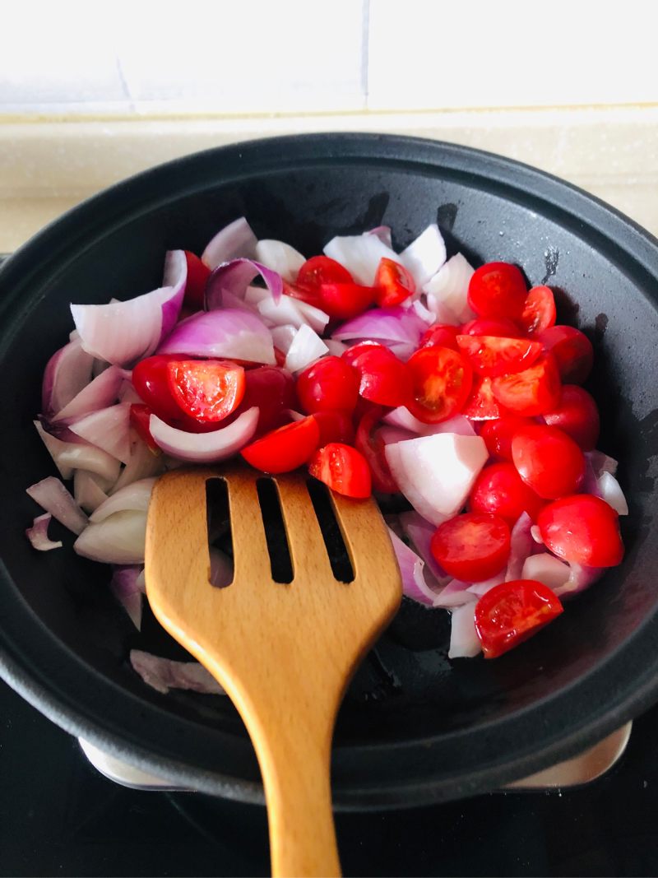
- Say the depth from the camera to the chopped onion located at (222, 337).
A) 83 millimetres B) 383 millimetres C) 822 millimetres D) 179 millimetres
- B)
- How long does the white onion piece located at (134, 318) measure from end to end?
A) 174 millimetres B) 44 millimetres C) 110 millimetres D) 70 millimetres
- B)
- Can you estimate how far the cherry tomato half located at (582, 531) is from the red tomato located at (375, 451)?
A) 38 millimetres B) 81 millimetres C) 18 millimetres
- B)
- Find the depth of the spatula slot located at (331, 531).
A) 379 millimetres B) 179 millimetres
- A)
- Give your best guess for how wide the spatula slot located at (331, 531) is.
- 7 millimetres
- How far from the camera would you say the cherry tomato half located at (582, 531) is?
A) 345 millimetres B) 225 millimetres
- A)
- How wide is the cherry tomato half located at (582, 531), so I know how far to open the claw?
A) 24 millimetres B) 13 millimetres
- A)
